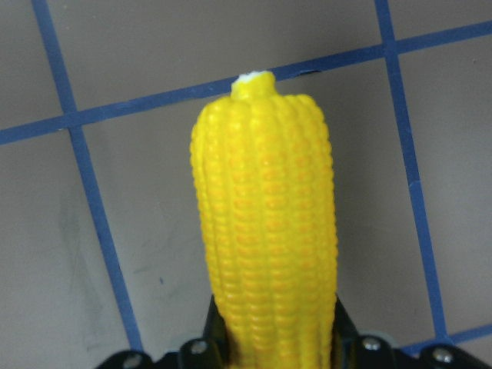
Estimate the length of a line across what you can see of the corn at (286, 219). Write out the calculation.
True size ≈ 4.7 cm
Opposite edges: (201, 225), (334, 217)
Apparent size = √((334 - 201)² + (225 - 217)²) = 133 px
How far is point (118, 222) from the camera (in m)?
0.261
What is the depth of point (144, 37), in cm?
24.7
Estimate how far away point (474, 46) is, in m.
0.262
